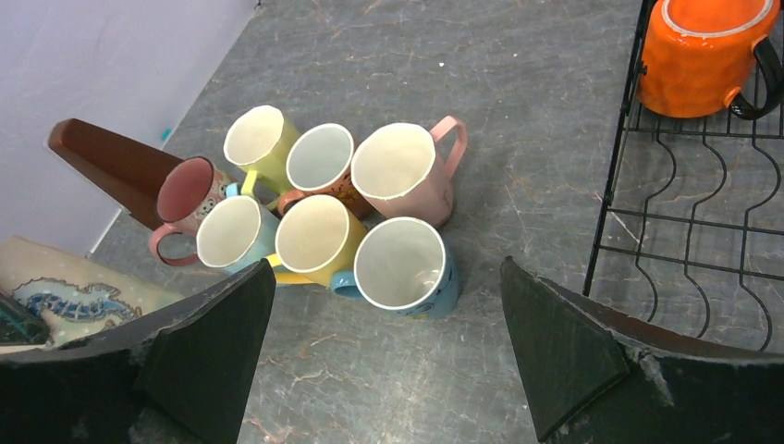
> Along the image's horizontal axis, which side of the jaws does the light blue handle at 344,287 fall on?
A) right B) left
B) left
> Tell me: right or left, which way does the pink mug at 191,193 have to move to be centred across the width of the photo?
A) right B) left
A) right
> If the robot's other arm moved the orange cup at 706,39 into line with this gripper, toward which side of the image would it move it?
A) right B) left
B) left
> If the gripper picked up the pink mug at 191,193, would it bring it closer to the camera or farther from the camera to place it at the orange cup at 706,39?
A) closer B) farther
A) closer
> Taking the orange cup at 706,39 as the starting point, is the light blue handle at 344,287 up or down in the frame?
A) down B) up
A) down
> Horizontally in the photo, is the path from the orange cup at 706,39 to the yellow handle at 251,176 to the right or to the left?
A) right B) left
B) left
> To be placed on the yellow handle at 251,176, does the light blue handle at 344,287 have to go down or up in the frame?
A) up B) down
A) up
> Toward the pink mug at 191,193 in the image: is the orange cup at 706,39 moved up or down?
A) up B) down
B) down
